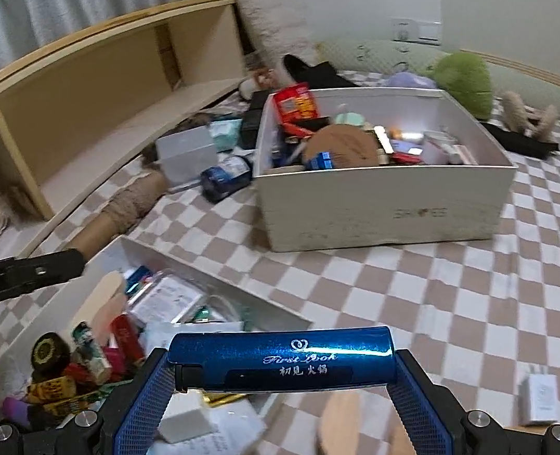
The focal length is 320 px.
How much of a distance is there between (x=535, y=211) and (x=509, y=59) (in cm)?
76.0

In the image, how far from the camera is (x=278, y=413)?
0.241 m

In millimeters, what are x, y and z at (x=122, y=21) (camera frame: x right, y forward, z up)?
(-308, 489, 423)

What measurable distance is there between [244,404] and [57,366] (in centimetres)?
19.6

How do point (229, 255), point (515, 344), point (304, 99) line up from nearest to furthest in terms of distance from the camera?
1. point (515, 344)
2. point (229, 255)
3. point (304, 99)

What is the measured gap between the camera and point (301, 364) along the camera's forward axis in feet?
0.312

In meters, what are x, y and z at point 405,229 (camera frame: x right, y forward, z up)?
(0.149, 0.365, 0.000)

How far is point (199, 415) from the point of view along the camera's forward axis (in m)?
0.183

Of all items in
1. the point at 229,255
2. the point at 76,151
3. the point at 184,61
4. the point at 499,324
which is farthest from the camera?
the point at 184,61

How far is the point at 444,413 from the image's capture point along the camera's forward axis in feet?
0.213

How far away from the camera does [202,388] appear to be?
0.095 metres

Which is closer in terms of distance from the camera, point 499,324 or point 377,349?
point 377,349

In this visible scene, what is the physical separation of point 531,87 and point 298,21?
2.401ft

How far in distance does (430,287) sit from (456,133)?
0.286 metres

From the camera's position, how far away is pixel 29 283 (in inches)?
5.26

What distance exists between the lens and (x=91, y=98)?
706 mm

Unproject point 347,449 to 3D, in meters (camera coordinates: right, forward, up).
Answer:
(0.050, 0.190, -0.160)

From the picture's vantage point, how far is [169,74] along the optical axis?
94.8 cm

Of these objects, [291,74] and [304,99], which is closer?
[304,99]

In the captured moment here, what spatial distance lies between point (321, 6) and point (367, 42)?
23.6 centimetres

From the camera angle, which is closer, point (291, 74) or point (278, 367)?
point (278, 367)

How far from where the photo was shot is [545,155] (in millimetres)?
496

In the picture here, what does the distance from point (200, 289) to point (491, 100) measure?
0.731 metres
